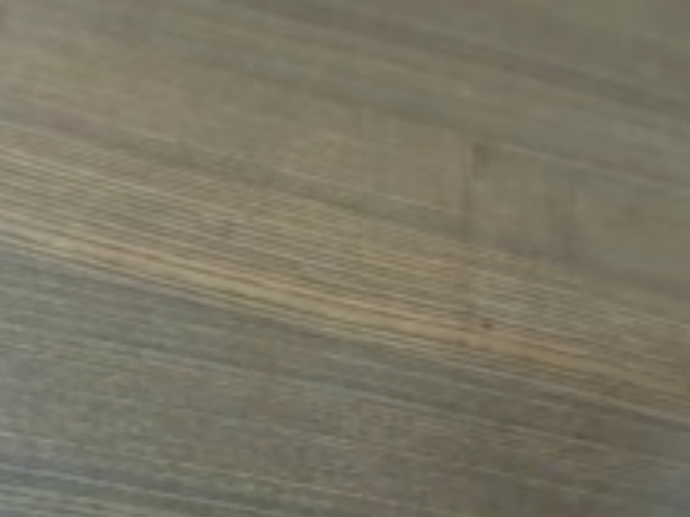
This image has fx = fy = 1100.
the point at column 218, row 65 depth estimate (cm)	37.0
nearest pick (the point at column 231, row 224, the point at column 678, row 38)	point at column 231, row 224
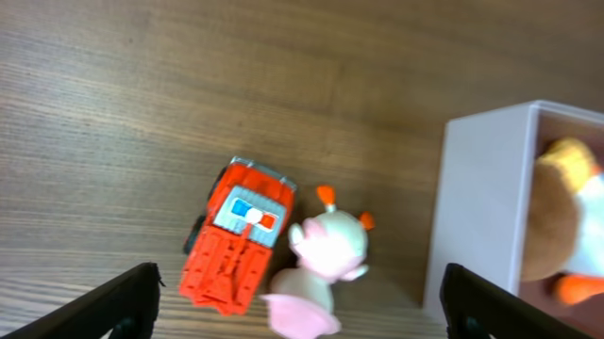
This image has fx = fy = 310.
the point at column 301, row 306 depth estimate (cm)	21.7
nearest pick (the point at column 182, row 141, the point at column 450, row 310)	point at column 450, row 310
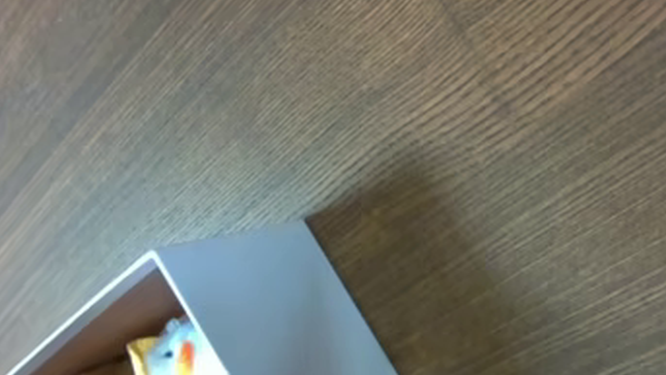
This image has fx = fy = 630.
the point at column 630, row 107 depth estimate (cm)	22.0
nearest pick (the point at column 247, row 24, the point at column 548, row 247)	point at column 548, row 247
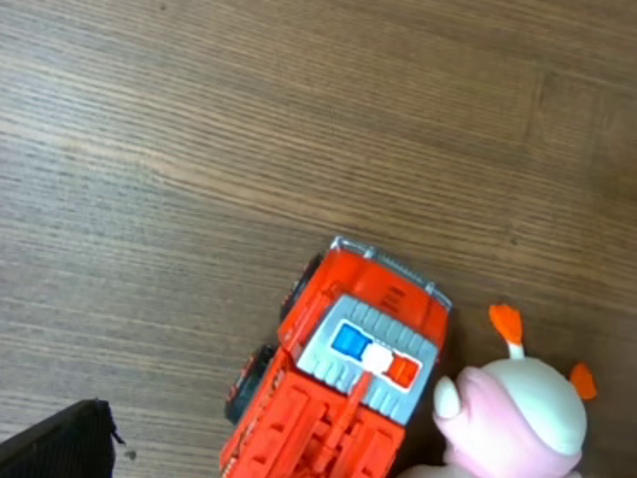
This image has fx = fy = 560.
the point at column 192, row 152 depth estimate (cm)	24.7
nearest pick (the point at column 16, row 230, the point at column 334, row 314)	point at column 334, row 314
